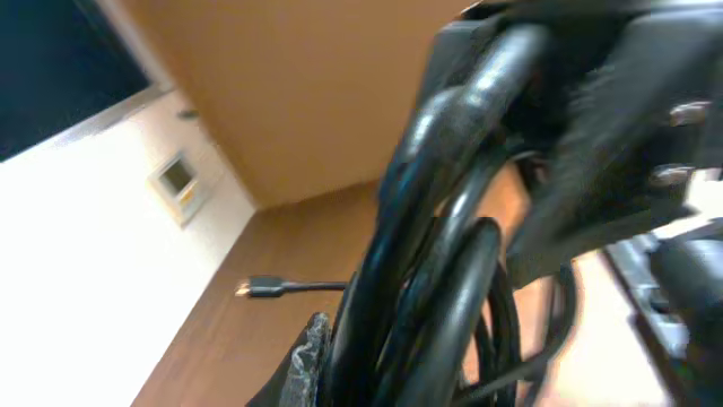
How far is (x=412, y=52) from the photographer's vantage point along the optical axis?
0.741m

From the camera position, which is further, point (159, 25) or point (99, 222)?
point (159, 25)

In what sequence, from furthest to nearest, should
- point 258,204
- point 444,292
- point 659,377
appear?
point 258,204 → point 659,377 → point 444,292

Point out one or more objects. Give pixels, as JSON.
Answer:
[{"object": "cable strands", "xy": [453, 260]}, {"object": "loose plug", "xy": [266, 287]}]

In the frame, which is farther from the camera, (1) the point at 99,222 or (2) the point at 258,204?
(2) the point at 258,204

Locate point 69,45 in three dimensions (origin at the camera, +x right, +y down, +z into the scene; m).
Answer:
(-0.561, -0.303, 0.695)

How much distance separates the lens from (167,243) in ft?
2.425

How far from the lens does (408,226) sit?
7.0 cm

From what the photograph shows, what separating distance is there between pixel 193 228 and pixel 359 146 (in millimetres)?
421

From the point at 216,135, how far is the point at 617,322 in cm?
89.0

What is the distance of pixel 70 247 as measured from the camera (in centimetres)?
57.0

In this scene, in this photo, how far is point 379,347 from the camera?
2.69 inches

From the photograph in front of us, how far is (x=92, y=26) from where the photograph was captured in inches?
29.46

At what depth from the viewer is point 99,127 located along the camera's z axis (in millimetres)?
682

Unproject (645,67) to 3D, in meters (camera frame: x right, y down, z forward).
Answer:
(0.076, -0.037, 0.097)

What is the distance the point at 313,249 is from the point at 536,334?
0.462 metres

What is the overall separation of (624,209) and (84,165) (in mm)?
756

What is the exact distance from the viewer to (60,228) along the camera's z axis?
0.563m
